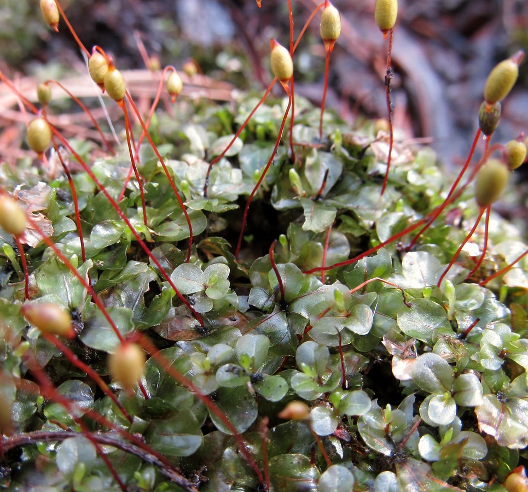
camera-to-red stalk at x=264, y=172 distance: 4.5 cm
the rounded moss leaf at x=175, y=434 depth (from camera): 3.6 cm
distance camera to the spot at pixel x=166, y=326: 4.2 cm
distance between the yellow green spore capsule at x=502, y=78 and the spot at pixel x=166, y=326: 2.7 cm
distance from camera to the yellow green spore capsule at x=502, y=78: 3.7 cm
depth at the spot at pixel x=141, y=388: 3.8 cm
spatial distance the rounded moss leaf at x=175, y=434 to the spot at pixel x=141, y=388: 0.4 cm
